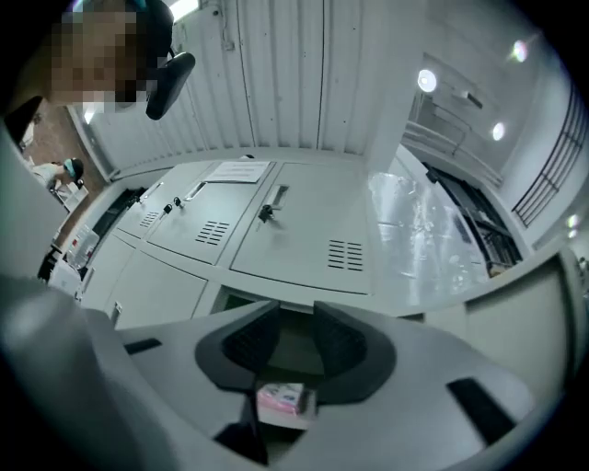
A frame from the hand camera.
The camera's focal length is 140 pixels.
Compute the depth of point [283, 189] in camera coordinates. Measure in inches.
Roughly 15.0 inches.
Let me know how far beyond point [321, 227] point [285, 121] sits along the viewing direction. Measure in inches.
Depth difference is 35.7 inches.
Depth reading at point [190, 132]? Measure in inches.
52.5 inches.
